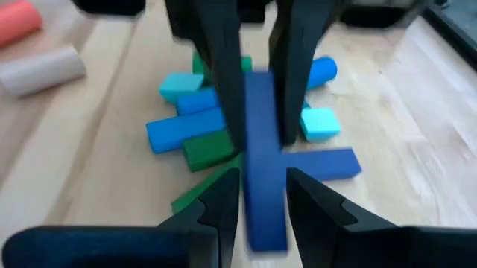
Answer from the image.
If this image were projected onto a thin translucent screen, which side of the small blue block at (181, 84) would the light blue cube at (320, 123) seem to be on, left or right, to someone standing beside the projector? Right.
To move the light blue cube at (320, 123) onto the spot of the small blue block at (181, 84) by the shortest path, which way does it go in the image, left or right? Left.
